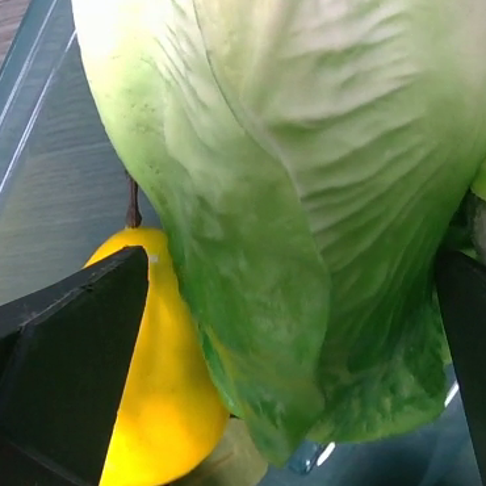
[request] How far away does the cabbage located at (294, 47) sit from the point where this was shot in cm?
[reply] Approx. 8.8 cm.
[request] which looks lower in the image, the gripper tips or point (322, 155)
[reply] The gripper tips.
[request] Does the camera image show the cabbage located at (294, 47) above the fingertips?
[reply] Yes.
